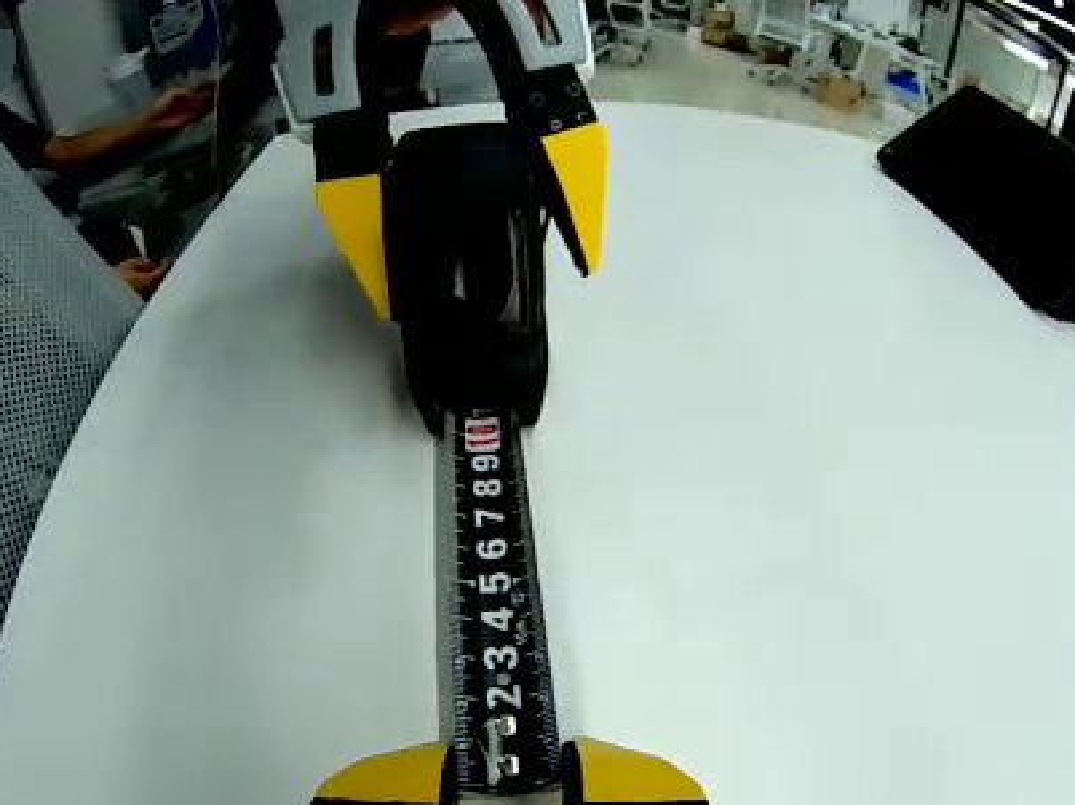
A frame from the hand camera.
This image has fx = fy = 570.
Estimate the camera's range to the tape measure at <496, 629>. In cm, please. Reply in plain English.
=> The tape measure at <496, 629> appears at a camera distance of 13.1cm.
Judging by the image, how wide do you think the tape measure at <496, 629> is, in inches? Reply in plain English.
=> To fit around the tape measure at <496, 629>, the fingers should spread 0.9in.
